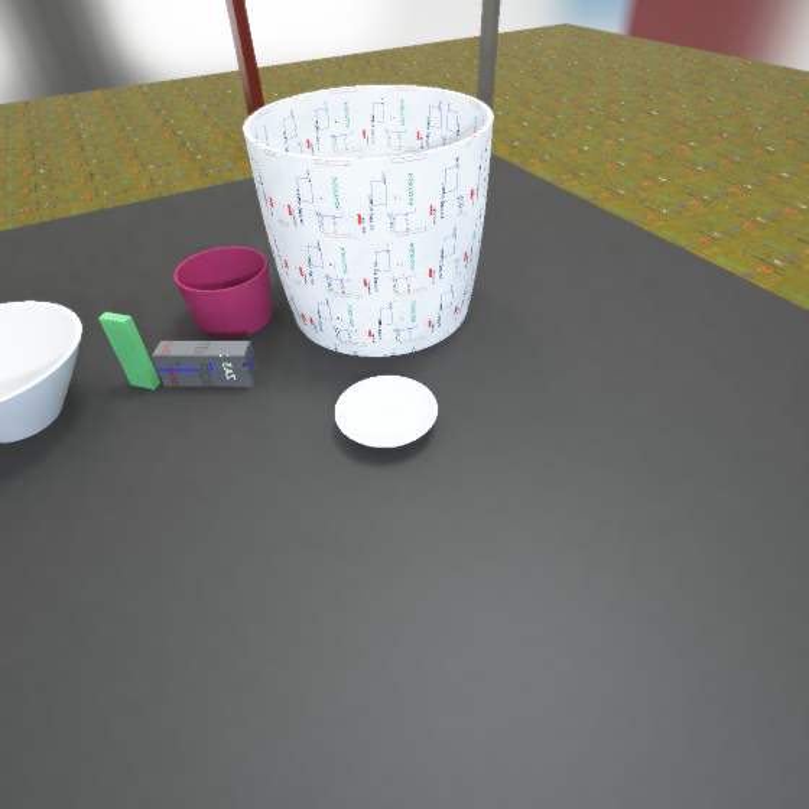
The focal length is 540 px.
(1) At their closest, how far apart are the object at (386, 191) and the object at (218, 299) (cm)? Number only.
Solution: 1.0
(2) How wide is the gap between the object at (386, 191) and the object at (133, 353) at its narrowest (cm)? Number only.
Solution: 13.1
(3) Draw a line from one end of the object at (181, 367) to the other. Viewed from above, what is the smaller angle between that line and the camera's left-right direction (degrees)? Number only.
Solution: 2
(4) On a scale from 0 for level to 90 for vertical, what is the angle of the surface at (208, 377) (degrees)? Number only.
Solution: 90
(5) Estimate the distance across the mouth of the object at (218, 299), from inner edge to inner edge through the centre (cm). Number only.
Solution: 8.3
